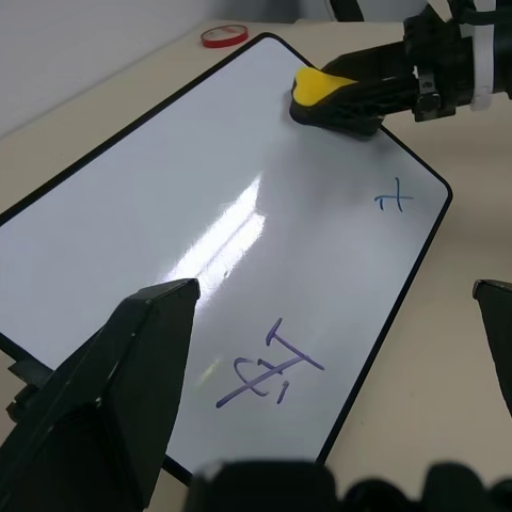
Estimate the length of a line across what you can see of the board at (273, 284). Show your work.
Real span ≈ 20.7 cm
Opposite edges: (85, 156), (375, 354)
Span in pixels = √((375 - 85)² + (354 - 156)²) = 351 px
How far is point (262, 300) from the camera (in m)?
0.245
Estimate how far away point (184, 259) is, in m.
0.234
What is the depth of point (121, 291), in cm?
21.2
